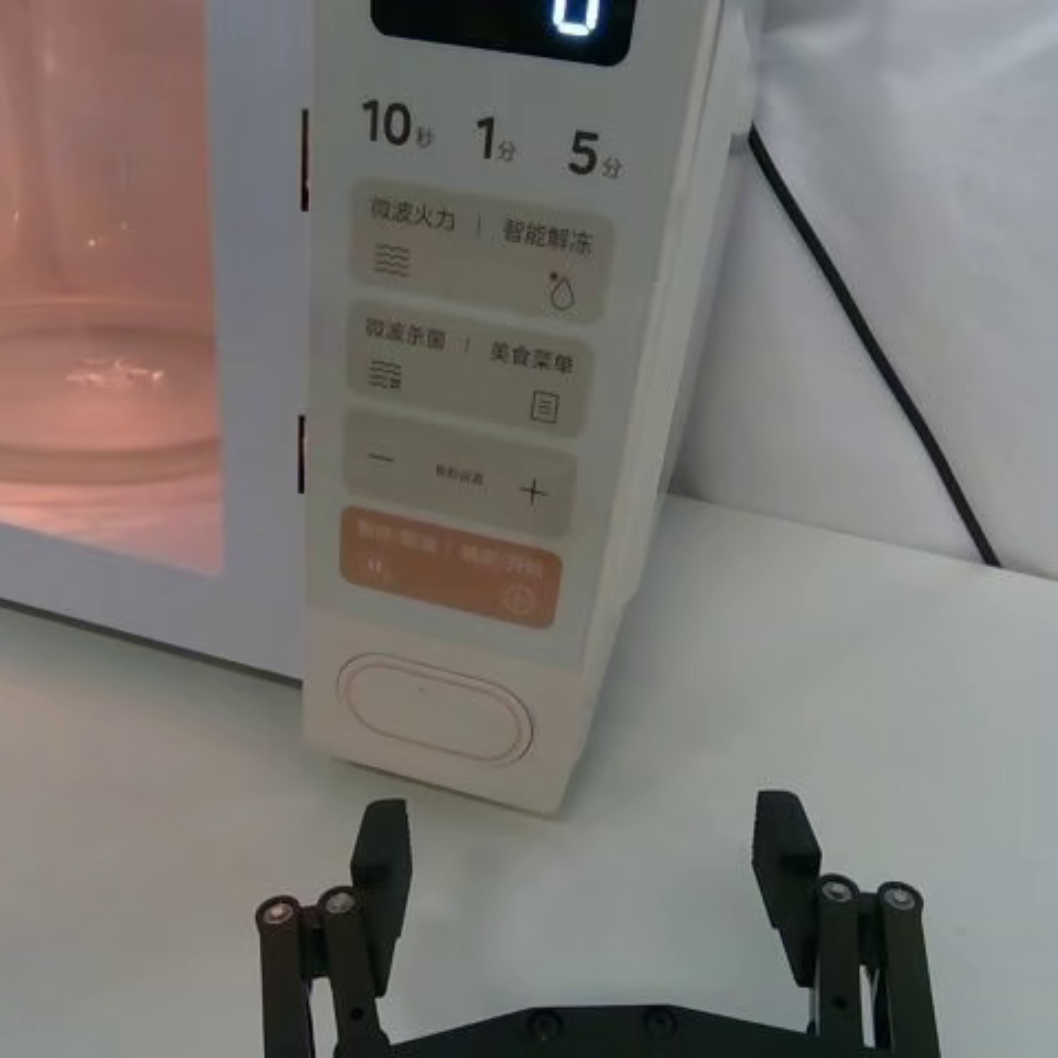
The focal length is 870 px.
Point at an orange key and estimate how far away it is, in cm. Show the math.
Pixel: (452, 578)
Opposite edges: (342, 542), (558, 593)
Size in pixels = sqrt((558 - 342)**2 + (593 - 542)**2) = 222 px
Physical size ~ 5.9 cm
Depth = focal length * physical size / size in pixels = 870 * 5.9 / 222 = 23.1 cm
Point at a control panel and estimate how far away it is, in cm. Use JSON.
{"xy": [474, 395], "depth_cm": 20.1}
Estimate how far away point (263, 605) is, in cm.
24.4
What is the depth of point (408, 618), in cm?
23.3
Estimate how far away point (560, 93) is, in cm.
17.0
